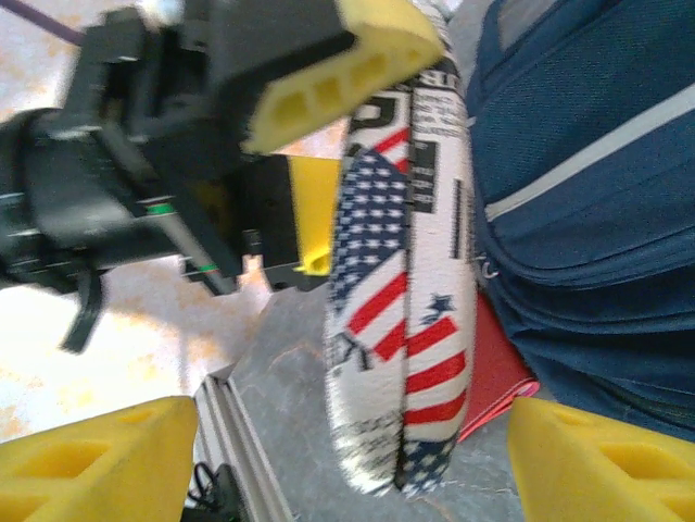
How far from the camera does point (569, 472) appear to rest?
6.8 centimetres

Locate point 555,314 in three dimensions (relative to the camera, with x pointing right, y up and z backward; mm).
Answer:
(100, -28, -208)

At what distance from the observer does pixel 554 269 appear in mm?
206

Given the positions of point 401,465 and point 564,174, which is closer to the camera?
point 401,465

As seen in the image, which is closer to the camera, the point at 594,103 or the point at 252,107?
the point at 252,107

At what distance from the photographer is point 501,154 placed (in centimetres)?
26.0

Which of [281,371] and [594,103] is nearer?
[594,103]

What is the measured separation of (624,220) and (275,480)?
1.310 feet

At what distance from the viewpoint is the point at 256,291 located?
708mm

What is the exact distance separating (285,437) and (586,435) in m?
0.430

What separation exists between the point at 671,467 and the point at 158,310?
0.680 metres

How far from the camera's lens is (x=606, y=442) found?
7.0 centimetres

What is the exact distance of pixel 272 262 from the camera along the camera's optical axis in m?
0.176

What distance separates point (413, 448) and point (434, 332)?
2.4cm

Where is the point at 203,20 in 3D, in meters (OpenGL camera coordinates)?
(-0.036, 0.057, -0.101)

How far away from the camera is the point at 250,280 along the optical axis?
2.293 ft

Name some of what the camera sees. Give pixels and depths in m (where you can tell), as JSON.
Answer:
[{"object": "pouch", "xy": [407, 315]}, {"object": "bag", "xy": [586, 163], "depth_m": 0.206}]

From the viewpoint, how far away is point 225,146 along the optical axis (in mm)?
107
